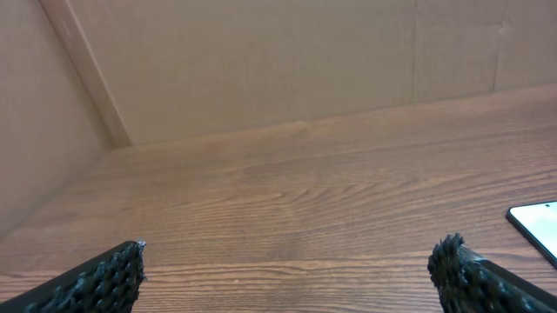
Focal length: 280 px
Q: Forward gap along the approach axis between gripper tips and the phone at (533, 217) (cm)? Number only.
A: 15.3
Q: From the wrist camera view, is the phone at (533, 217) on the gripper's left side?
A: no
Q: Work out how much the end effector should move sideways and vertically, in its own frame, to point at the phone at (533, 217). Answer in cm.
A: right by 25.2; down by 10.4
